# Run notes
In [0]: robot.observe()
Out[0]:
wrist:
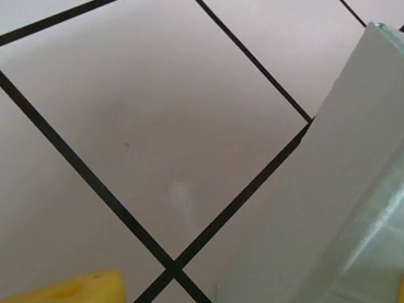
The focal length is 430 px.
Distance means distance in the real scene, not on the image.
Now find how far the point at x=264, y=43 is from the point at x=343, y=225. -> 0.15 m
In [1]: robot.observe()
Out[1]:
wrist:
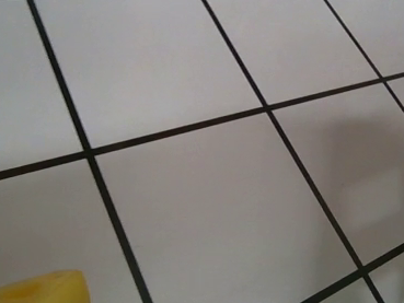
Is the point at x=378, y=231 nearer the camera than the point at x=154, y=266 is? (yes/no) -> no
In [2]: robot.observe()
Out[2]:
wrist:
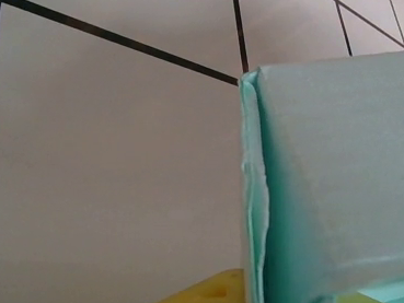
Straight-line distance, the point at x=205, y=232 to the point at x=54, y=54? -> 0.07 m
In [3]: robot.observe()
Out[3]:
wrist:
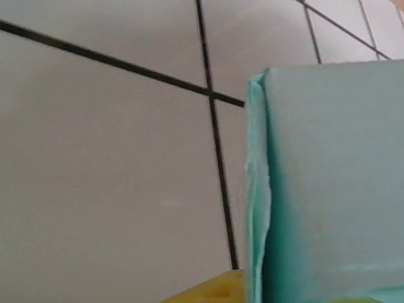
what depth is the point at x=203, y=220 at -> 0.16 m
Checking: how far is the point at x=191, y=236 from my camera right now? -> 0.15 m
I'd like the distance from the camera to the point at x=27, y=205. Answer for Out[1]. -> 0.18 m
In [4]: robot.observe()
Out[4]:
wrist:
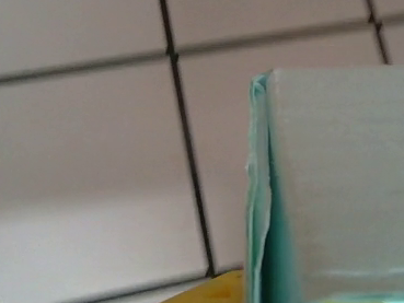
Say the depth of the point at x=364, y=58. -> 0.20 m
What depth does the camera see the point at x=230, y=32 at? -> 0.20 m
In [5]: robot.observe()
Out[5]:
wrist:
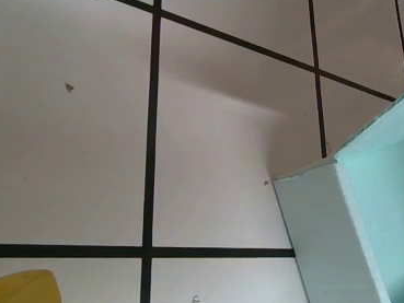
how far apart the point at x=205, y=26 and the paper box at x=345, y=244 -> 0.12 m
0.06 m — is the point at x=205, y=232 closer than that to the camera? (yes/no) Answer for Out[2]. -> no
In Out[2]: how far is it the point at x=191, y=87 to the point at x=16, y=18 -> 0.06 m
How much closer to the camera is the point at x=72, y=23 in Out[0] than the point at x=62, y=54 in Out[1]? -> 0.05 m
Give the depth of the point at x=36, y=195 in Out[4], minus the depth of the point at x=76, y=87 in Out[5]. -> 0.03 m
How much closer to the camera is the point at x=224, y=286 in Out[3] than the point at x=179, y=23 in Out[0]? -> 0.12 m
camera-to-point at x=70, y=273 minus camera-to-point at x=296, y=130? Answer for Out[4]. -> 0.13 m
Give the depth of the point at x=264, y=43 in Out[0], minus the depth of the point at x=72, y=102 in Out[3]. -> 0.07 m
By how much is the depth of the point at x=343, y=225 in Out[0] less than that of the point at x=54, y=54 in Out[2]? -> 0.05 m
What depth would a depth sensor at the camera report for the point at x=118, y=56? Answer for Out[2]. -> 0.15 m
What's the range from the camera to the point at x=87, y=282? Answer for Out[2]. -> 0.12 m
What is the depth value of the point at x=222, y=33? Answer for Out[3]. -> 0.21 m
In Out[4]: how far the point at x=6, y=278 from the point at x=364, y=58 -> 0.18 m
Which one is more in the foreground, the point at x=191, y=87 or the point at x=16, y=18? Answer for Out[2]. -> the point at x=16, y=18
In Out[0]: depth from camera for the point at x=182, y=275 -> 0.15 m
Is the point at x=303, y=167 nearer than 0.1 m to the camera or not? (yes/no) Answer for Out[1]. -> no
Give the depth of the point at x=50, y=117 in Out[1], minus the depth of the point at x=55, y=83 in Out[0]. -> 0.04 m
